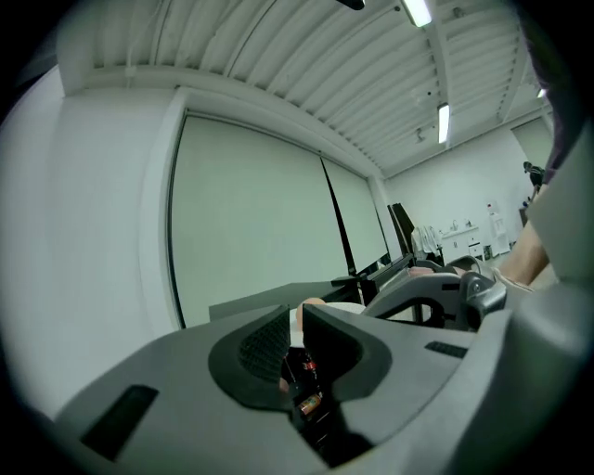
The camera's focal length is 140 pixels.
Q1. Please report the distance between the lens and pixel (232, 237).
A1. 87.5cm

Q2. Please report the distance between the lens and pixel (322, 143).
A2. 175.9cm

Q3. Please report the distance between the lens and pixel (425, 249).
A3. 206.9cm

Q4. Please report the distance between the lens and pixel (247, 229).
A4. 95.9cm

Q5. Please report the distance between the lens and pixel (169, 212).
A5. 63.8cm

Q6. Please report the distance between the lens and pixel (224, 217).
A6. 86.8cm

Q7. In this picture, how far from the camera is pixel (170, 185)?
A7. 66.0cm

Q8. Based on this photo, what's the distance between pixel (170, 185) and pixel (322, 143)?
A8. 188.1cm

